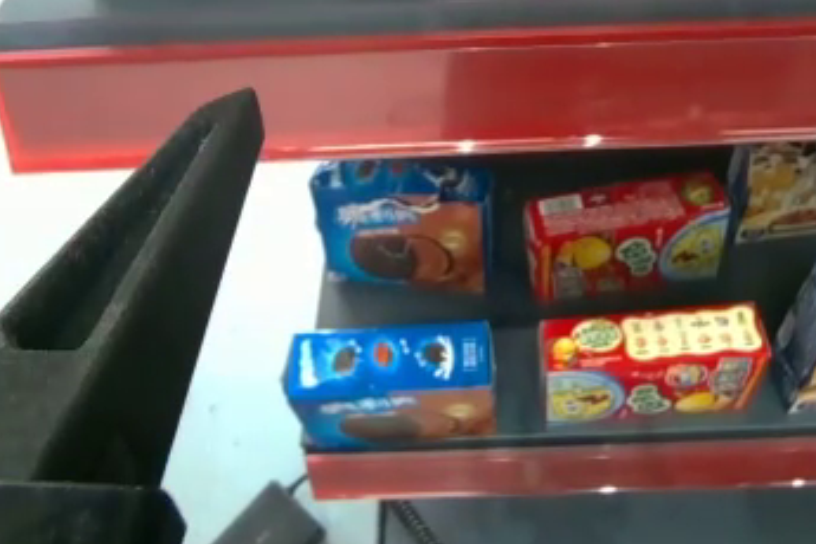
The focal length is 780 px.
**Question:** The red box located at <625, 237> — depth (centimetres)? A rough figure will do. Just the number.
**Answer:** 58

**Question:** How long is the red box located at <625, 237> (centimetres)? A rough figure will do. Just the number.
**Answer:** 15

